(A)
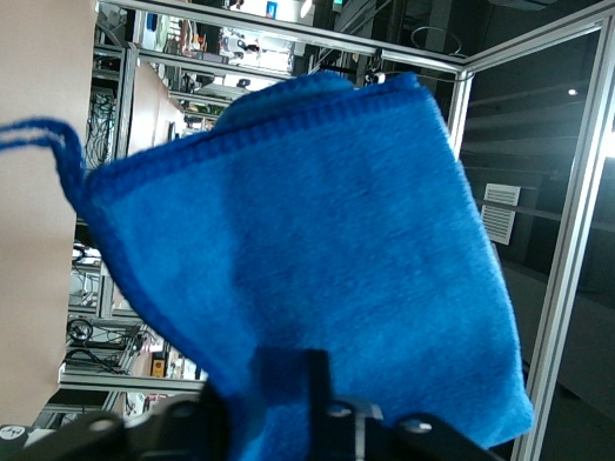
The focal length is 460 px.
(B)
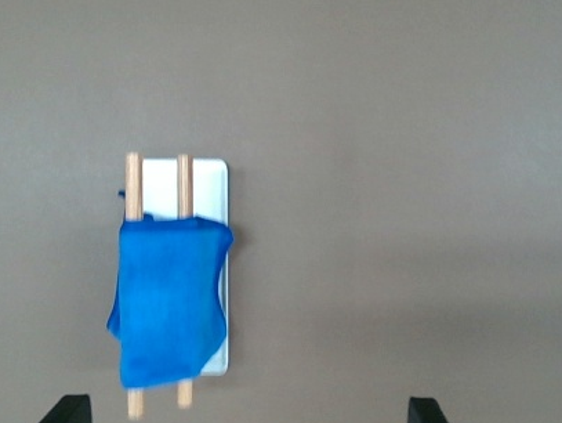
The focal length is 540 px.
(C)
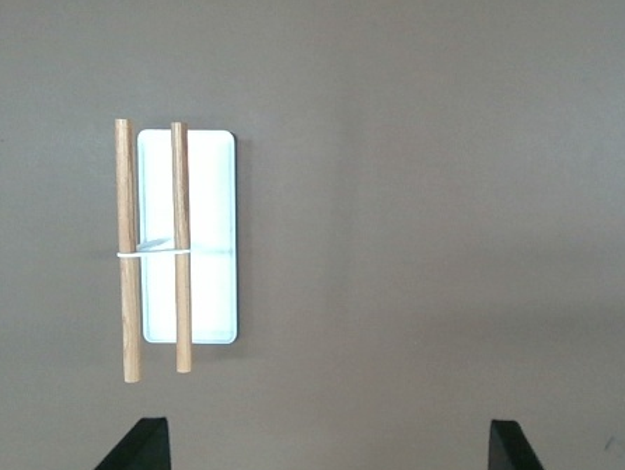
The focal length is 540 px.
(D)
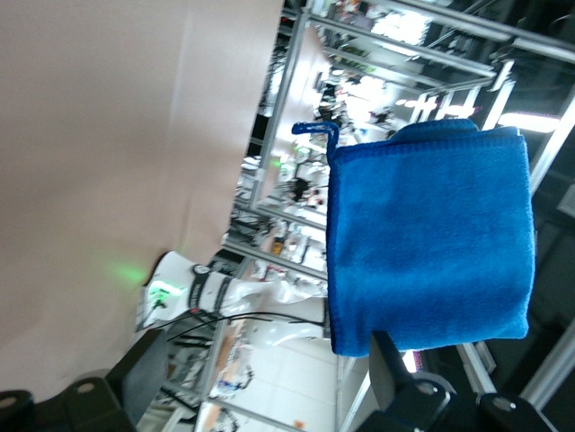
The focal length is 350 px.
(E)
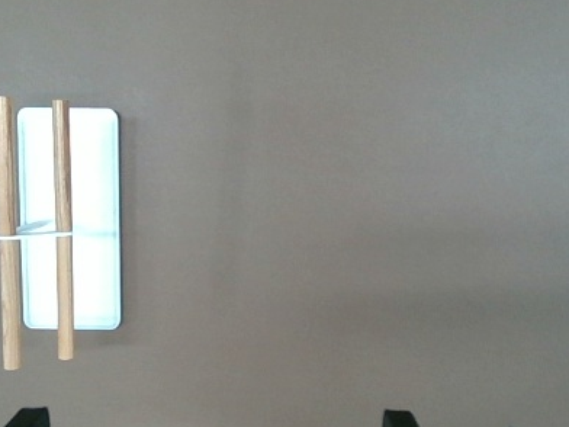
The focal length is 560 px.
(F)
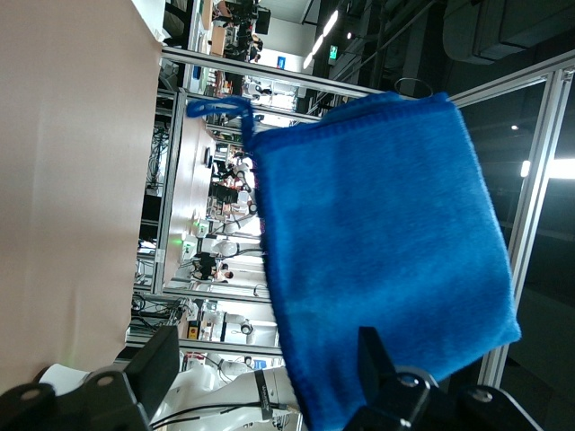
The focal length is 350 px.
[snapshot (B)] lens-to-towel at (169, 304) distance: 19 in.
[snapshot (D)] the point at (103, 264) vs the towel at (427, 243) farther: The point at (103, 264).
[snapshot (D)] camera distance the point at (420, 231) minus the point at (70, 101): -12 in.
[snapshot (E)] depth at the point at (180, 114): 24 in.
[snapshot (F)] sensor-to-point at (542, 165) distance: 35 in.
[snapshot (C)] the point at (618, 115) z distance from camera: 23 in.
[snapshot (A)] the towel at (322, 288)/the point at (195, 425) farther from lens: The towel at (322, 288).
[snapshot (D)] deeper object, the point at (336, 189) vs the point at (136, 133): The point at (136, 133).
